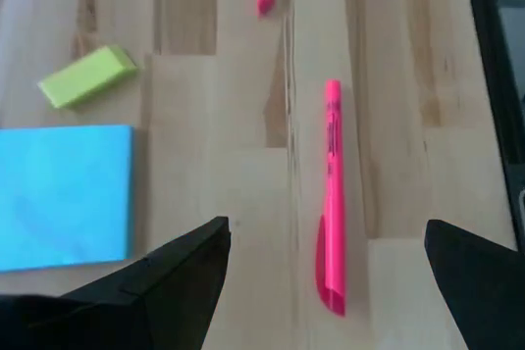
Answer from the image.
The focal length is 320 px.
The camera sees the tiny yellow block at a depth of 190 millimeters.
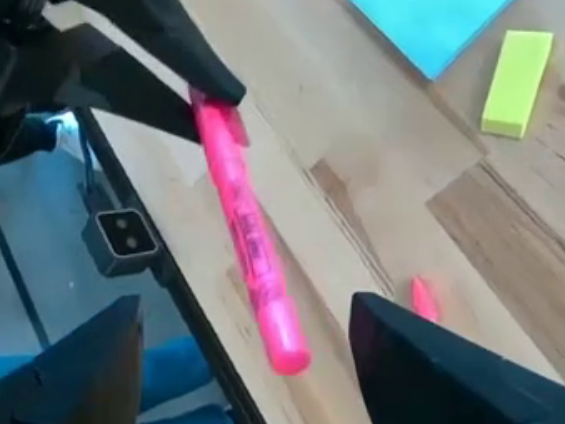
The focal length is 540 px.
The camera sees the yellow block at a depth of 259 millimeters.
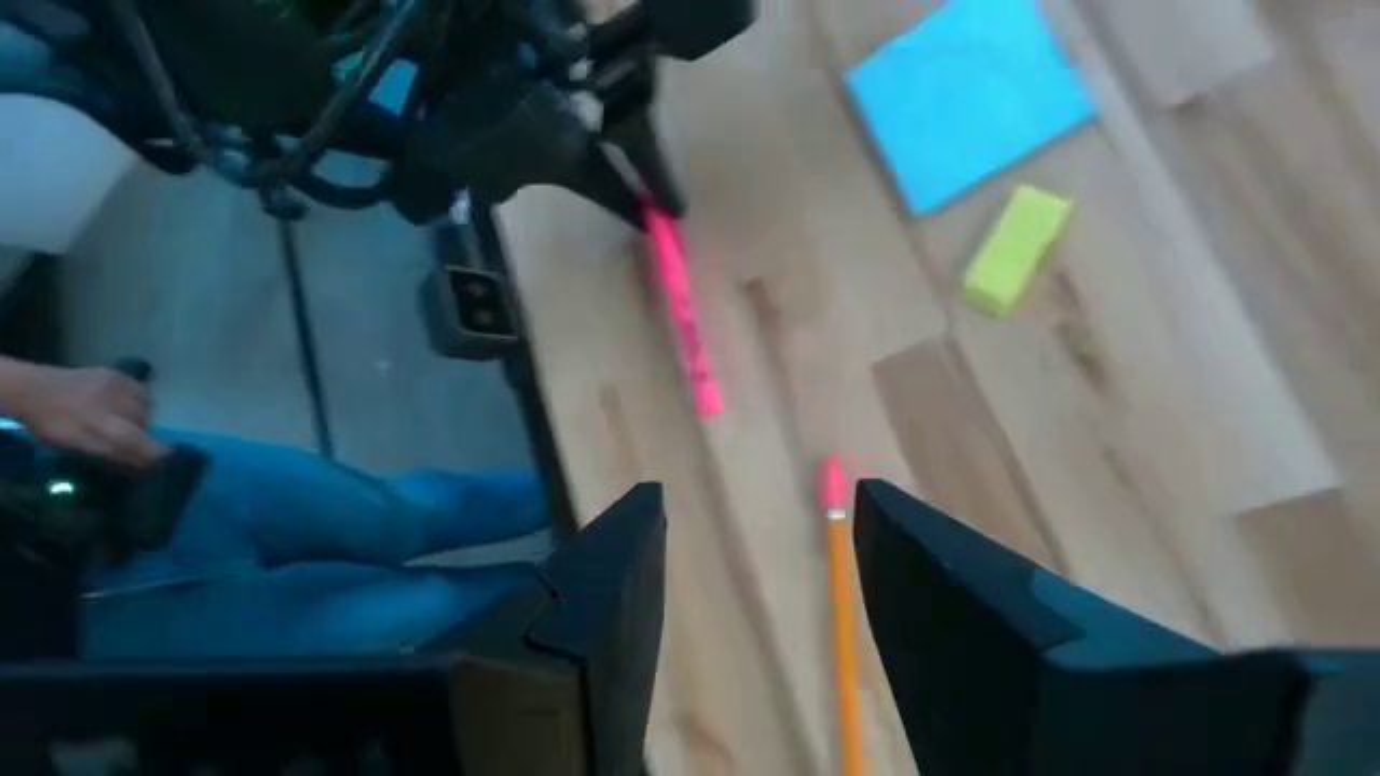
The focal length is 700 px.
The camera sees the pencil at (x=831, y=473) at a depth of 315 millimeters.
